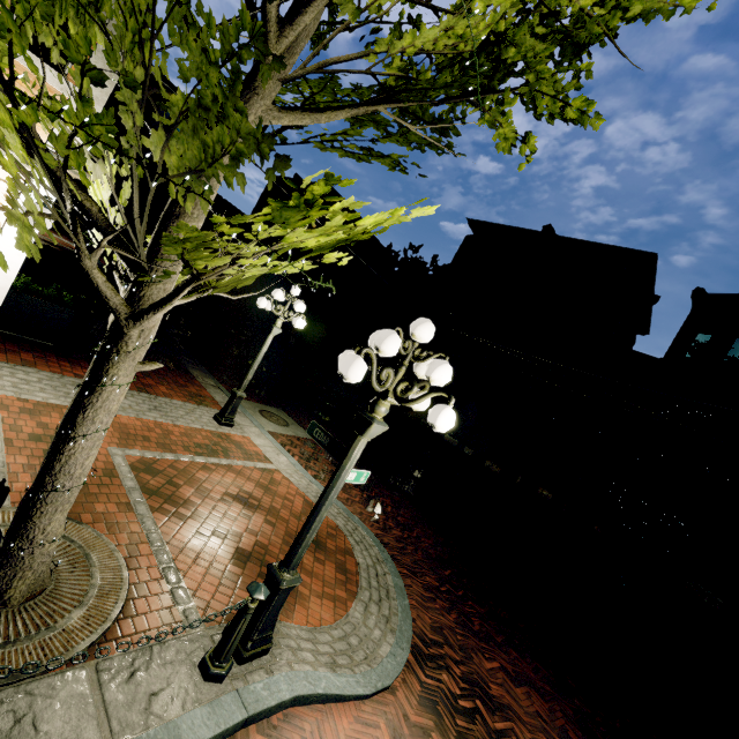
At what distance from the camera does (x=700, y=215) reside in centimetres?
7169

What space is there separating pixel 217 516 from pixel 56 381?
401 centimetres

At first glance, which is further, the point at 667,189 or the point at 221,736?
the point at 667,189

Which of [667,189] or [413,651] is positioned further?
[667,189]

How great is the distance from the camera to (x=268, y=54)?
1.71 m

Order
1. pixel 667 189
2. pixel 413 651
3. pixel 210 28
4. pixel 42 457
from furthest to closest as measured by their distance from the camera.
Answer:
1. pixel 667 189
2. pixel 413 651
3. pixel 42 457
4. pixel 210 28

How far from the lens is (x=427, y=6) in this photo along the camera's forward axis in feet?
9.09

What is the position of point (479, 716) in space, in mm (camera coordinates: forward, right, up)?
(4668, 1393, -4384)

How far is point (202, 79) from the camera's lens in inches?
76.5

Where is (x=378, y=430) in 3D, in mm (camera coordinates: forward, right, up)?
(3555, 83, -583)

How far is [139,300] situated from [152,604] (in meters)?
2.94

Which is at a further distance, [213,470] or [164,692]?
[213,470]

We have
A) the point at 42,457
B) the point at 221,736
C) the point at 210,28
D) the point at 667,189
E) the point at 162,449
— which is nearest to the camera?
the point at 210,28

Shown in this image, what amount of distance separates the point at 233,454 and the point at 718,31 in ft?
356

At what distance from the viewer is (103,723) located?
8.42ft

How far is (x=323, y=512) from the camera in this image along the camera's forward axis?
11.8ft

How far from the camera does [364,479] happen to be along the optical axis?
166 inches

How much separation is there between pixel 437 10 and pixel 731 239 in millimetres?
96052

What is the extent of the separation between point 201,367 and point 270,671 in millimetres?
10260

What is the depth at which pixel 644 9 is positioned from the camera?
2.64m

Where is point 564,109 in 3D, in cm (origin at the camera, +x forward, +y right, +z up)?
(388, 204, 274)

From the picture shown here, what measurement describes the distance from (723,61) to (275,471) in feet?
348

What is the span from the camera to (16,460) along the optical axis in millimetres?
4410
